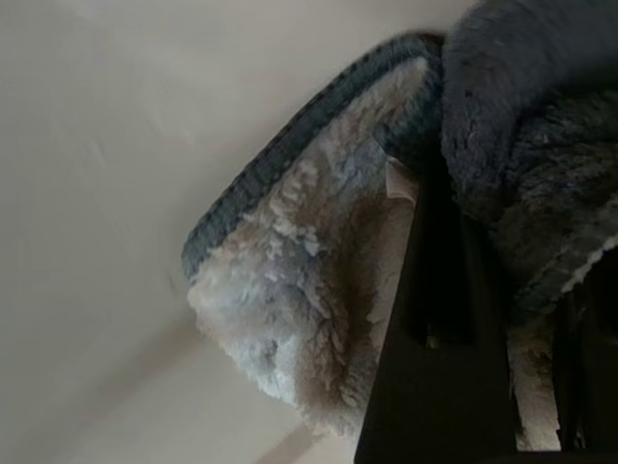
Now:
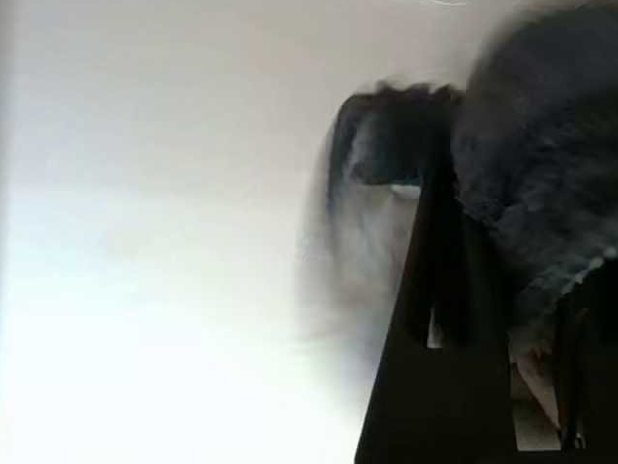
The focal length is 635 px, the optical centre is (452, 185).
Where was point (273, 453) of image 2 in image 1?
out of view
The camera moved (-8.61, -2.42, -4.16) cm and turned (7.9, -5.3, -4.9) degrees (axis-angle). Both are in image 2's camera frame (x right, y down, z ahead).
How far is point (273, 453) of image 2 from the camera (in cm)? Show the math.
Match in image 1: out of view, so can't triangulate
Estimated depth ≈ 24.2 cm
